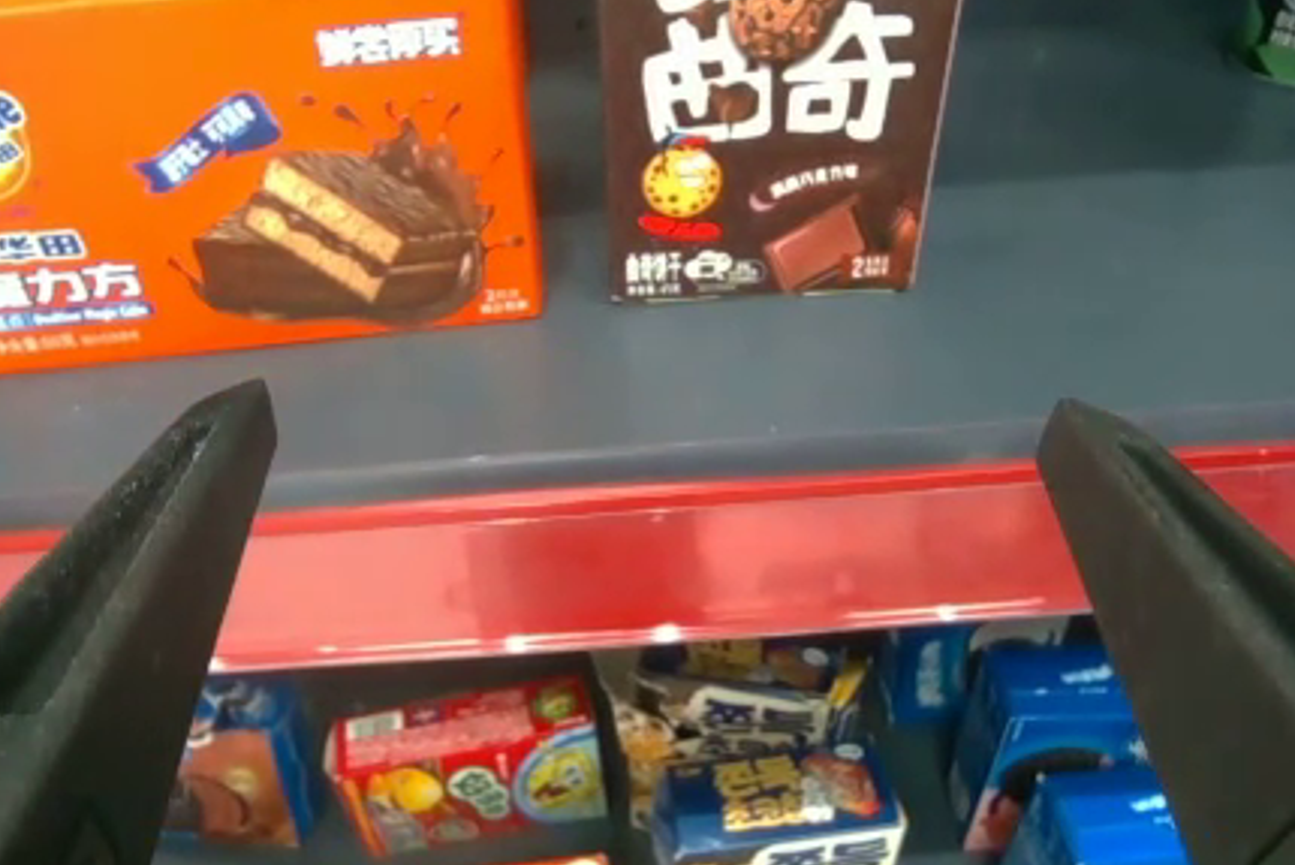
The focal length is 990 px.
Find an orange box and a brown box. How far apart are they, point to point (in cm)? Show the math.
Orange box: pixel (179, 152), depth ≈ 23.9 cm
Brown box: pixel (775, 28), depth ≈ 23.2 cm
Gap in the image plane ≈ 14.7 cm
Depth gap = 23.9 − 23.2 = 0.7 cm
Distance = √(gap in the image plane² + depth gap²) = √(14.7² + 0.7²) = 14.7 cm
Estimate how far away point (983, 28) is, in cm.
41.1
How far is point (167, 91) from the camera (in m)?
0.23
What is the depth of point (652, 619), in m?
0.24
